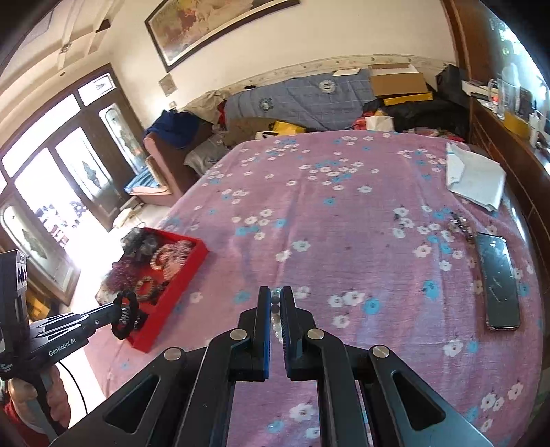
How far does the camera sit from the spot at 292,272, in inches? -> It's about 12.0 inches away.
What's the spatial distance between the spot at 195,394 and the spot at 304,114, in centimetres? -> approx 170.7 centimetres
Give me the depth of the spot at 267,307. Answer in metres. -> The spot at 267,307 sits about 0.098 metres away.
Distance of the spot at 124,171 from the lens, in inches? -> Around 112.1 inches.
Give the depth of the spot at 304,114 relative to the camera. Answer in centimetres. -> 141.1 centimetres.
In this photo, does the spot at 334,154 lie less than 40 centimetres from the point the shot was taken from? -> No.
